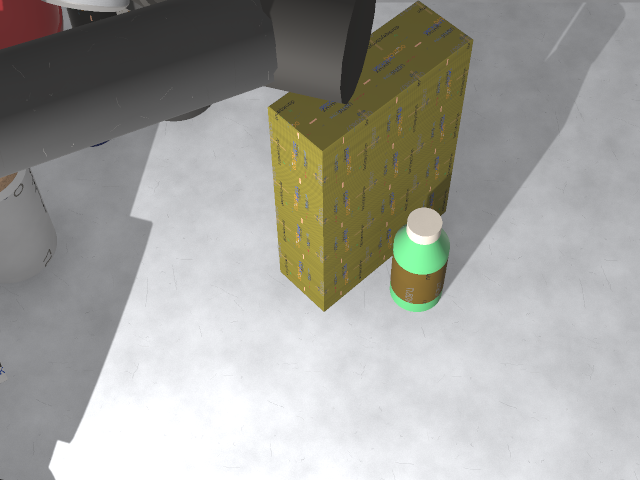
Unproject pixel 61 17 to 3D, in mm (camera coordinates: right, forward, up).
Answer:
(-269, 1095, 232)

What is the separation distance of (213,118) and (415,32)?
13.00 inches

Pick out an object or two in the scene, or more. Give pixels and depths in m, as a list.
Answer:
- box (368,154): 0.837 m

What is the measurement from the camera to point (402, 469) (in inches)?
35.41

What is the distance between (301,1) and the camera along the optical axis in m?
0.498

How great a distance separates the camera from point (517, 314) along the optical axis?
98.1 cm

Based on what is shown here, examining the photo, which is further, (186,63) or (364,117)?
(364,117)

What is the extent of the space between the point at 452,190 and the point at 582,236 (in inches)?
5.32

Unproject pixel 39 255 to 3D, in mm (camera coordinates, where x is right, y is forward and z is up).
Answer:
(-263, 988, -15)

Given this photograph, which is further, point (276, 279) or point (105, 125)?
point (276, 279)

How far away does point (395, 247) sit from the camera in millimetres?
927

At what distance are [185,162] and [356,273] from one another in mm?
229

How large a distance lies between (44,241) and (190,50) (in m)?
0.549

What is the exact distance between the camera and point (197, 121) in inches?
43.72

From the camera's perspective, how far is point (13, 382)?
37.29 inches

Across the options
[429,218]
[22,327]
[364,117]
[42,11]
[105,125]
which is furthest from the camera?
[42,11]

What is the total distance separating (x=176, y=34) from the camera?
481 millimetres

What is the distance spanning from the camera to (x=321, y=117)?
79.8 centimetres
